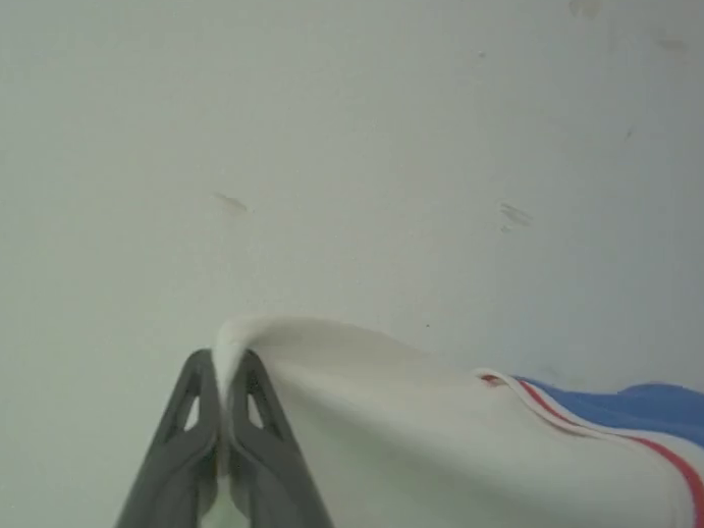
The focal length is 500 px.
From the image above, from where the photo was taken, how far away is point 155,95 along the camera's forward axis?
0.27m

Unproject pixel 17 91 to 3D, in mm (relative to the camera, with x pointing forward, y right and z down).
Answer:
(244, -175, -94)

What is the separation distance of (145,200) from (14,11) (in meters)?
0.12

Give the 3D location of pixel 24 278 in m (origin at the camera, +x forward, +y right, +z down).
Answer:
(0.243, -0.176, 0.006)

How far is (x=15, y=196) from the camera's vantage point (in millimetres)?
241

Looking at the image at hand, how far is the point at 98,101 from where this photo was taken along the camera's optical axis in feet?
0.84

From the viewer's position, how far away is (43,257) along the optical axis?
0.803 ft

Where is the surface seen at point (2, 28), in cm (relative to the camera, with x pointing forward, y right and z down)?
(24.2, -18.1, -12.7)

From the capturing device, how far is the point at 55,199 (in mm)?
247

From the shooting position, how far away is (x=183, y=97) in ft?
0.89

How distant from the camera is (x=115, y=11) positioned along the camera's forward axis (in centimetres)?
26.1

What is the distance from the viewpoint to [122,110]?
25.9 cm

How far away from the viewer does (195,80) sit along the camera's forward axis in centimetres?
27.4

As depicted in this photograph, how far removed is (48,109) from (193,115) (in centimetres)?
7.7
